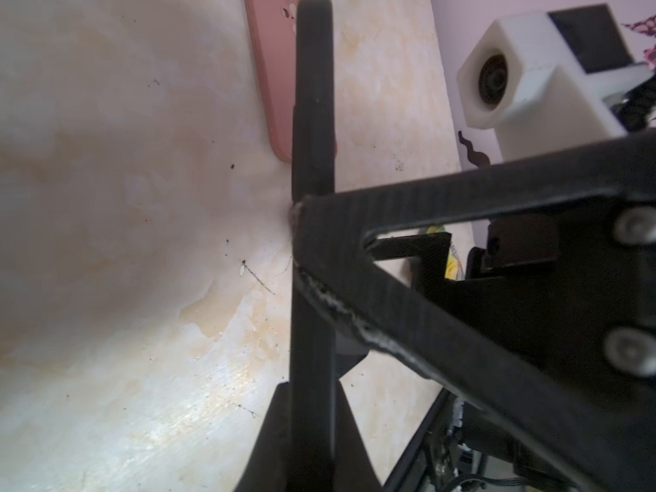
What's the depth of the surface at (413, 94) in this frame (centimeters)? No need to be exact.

It's about 44 cm away.

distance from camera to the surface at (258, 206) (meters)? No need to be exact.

It's roughly 0.21 m from the lens.

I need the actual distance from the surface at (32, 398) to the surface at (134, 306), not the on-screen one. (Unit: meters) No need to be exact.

I get 0.05 m.

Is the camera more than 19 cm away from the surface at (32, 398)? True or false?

False

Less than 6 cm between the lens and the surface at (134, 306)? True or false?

False

